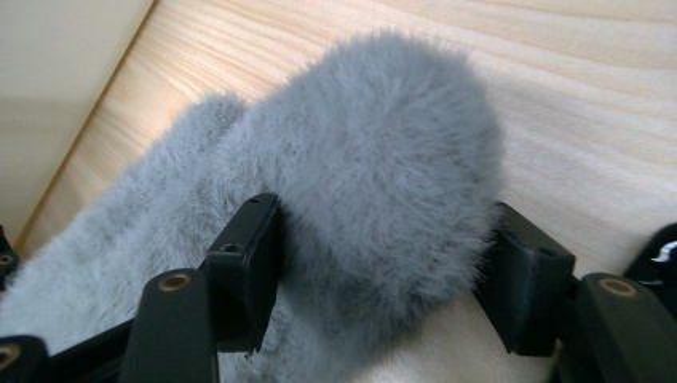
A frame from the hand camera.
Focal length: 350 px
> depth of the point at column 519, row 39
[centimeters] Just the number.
12.3
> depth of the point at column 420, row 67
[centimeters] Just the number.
10.2
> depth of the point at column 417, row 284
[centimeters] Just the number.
8.4
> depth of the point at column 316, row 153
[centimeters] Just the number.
10.8
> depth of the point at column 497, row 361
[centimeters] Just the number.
10.3
